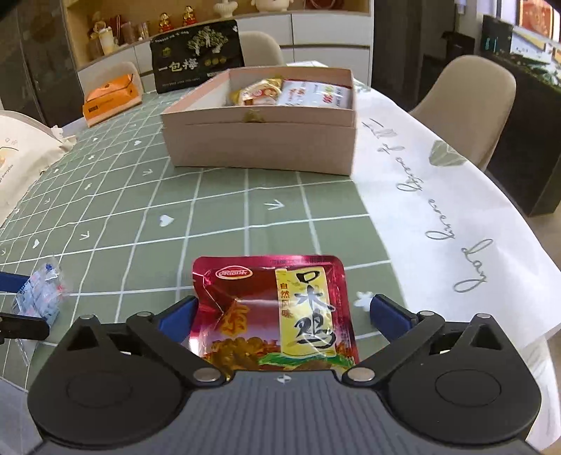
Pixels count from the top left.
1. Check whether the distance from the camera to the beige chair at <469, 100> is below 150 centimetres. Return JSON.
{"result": true}
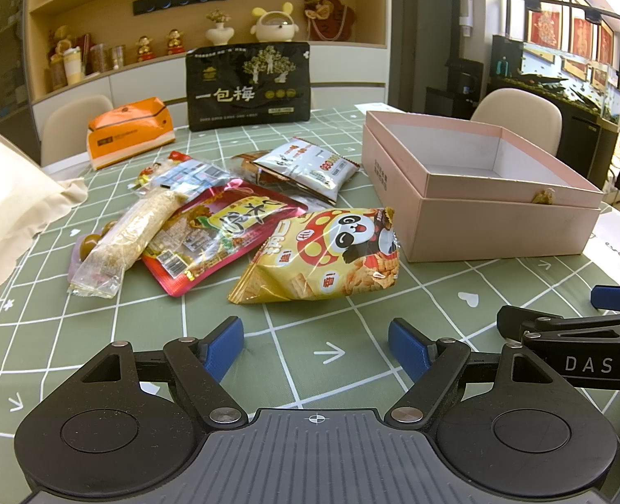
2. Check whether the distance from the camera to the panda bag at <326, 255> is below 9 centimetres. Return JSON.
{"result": false}
